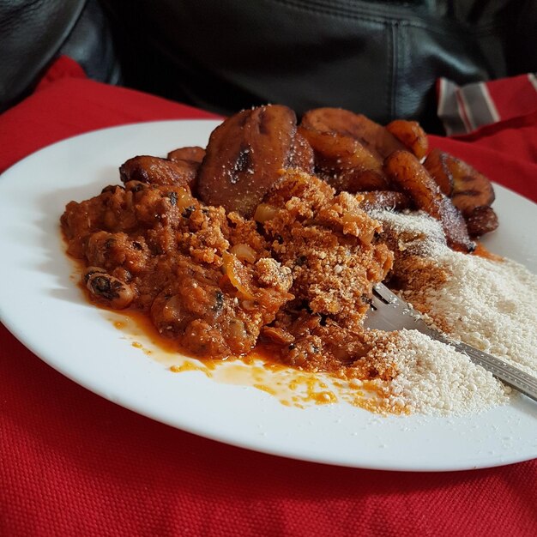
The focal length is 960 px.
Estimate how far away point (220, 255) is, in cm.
36.9
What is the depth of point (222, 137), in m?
0.412
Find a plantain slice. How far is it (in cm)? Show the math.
Position in the image: (246, 157)
Edge pixels: (211, 204), (285, 106)
Size in the image = sqrt((285 - 211)**2 + (204 - 106)**2) = 123 px
Real size ~ 5.2 cm
Distance from the camera = focal length * real size / size in the image = 960 * 5.2 / 123 = 40.6 cm
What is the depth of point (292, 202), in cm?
38.7
